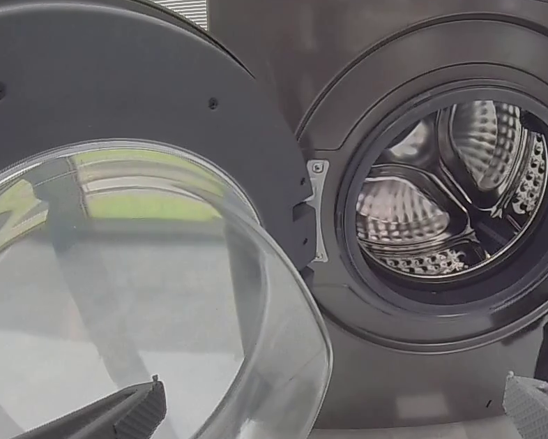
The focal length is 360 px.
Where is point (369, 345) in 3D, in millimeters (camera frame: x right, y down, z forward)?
(135, 184, 497)

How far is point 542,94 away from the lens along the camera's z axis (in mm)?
311

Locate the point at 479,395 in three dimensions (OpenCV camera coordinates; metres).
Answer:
(0.356, 0.321, 0.544)

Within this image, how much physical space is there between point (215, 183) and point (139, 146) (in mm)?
62

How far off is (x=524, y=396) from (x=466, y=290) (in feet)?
1.515

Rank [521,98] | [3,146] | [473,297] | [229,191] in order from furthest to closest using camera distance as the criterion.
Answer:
[473,297], [521,98], [229,191], [3,146]

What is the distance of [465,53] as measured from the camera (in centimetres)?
30.7

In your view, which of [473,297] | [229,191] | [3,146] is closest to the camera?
[3,146]

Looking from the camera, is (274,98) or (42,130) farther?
(274,98)

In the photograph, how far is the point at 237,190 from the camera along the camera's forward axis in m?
0.274

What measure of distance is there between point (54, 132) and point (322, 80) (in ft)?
0.817

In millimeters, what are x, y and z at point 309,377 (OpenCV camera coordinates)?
(26, 125, 271)

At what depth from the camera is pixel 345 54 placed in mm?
319

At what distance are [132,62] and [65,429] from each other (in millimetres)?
173

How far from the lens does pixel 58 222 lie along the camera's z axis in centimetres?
17.7

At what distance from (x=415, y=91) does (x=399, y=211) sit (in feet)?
1.177

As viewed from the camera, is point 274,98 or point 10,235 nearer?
point 10,235

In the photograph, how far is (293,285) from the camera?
253 millimetres

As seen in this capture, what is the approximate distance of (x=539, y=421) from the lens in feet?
0.234

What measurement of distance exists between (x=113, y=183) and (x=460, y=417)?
703 mm

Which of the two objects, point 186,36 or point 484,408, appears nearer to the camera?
point 186,36

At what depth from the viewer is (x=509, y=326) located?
1.522 feet

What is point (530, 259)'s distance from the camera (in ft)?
1.422
